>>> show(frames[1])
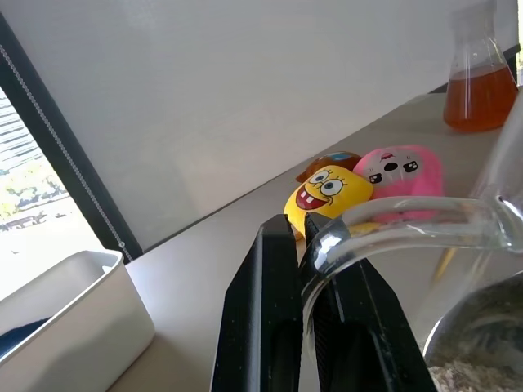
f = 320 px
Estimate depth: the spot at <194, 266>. 15.8 inches.
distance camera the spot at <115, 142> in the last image 23.1 inches.
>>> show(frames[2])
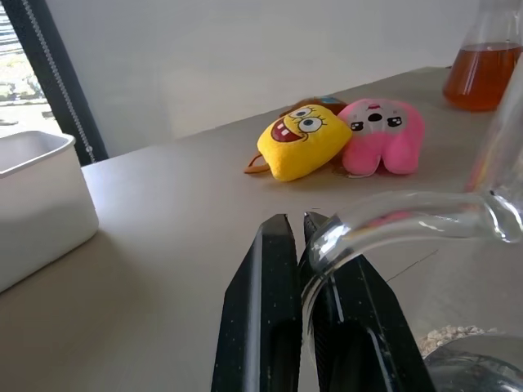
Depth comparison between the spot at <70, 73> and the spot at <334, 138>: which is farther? The spot at <70, 73>.
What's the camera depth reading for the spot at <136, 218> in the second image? 12.5 inches.
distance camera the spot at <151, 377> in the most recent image 6.9 inches.
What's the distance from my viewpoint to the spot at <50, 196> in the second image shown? 9.4 inches.
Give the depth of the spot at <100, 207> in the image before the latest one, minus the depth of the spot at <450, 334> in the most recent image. 16.7 inches.
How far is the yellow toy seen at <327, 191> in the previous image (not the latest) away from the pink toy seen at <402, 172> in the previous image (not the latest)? 3.0 inches.
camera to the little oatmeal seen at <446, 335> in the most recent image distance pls 6.4 inches.
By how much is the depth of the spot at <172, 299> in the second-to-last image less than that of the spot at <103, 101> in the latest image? 8.5 inches.
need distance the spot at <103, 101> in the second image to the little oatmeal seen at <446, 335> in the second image 23.8 inches.
